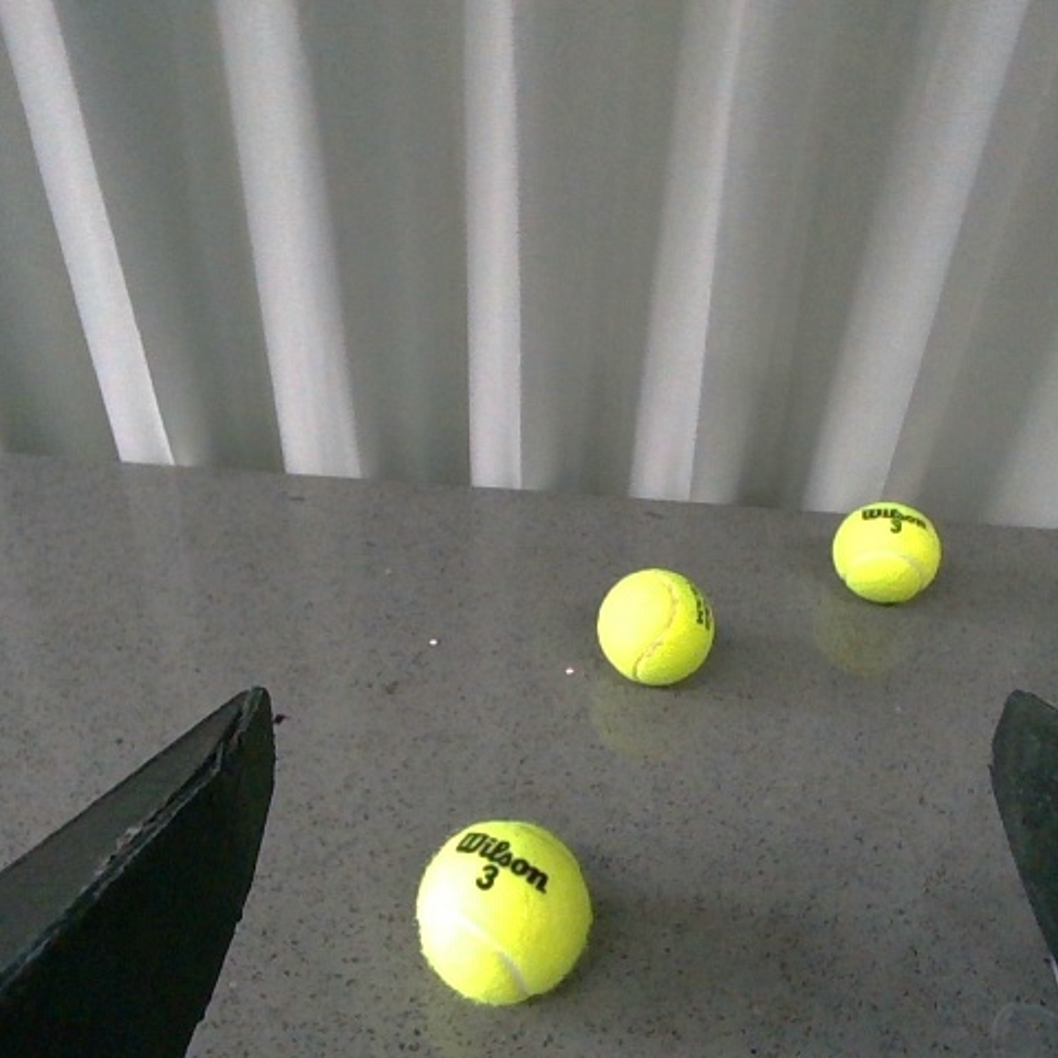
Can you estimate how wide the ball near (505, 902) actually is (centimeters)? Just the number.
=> 6.6
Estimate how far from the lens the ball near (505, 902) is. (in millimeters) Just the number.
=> 325
